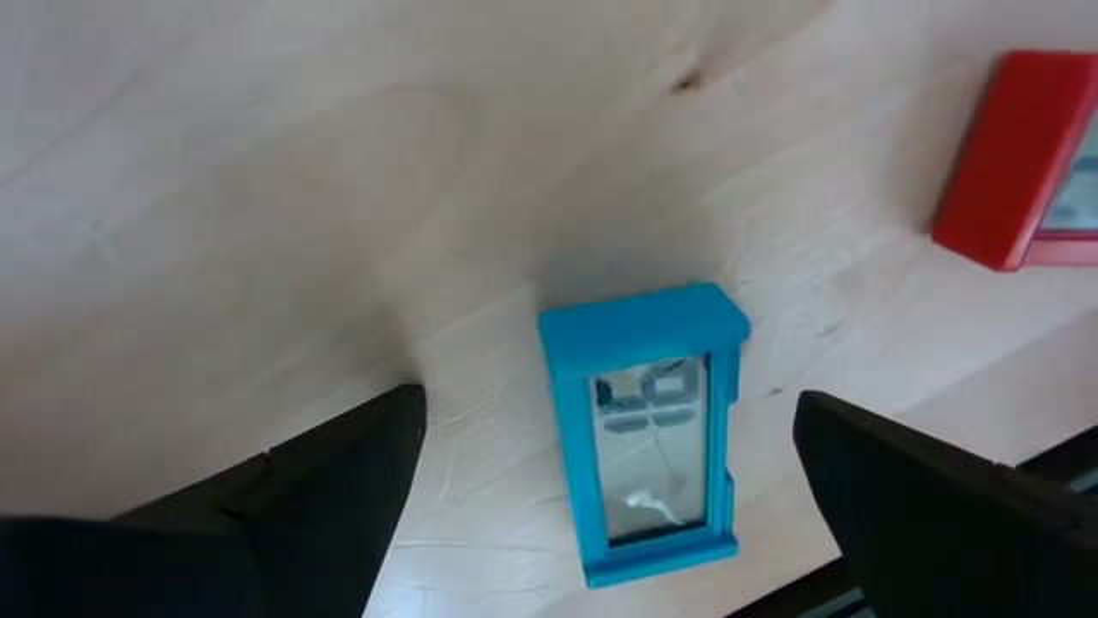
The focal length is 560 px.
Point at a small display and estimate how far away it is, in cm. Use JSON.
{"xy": [649, 397], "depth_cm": 10.4}
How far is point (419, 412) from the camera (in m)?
0.106
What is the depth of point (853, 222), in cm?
10.5
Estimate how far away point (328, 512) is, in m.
0.073
